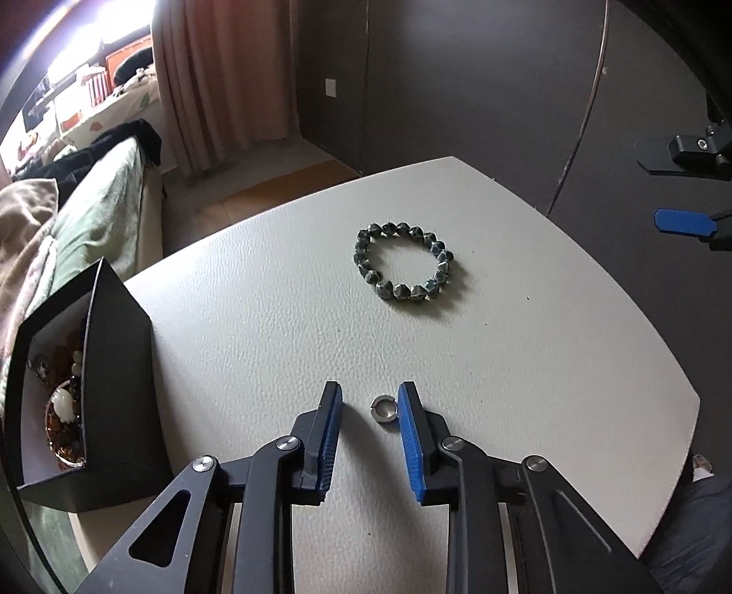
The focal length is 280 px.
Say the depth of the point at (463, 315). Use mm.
155 millimetres.
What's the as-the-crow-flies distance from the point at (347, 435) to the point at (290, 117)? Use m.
Estimated: 1.656 metres.
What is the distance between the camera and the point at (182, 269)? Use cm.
That's 17.5 centimetres.
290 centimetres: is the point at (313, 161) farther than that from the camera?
no
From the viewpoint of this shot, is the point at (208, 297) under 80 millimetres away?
no
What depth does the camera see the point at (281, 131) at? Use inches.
The depth is 48.4 inches.
